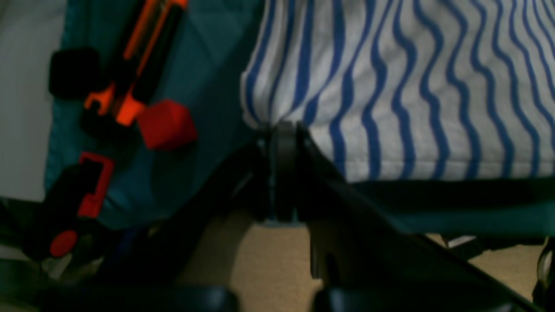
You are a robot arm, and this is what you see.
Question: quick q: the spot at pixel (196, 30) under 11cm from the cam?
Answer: nope

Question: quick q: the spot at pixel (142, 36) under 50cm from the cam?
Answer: yep

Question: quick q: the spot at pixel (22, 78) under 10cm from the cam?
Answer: nope

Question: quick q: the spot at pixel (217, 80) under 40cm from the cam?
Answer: yep

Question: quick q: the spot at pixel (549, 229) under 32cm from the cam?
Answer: yep

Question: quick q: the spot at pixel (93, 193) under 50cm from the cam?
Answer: yep

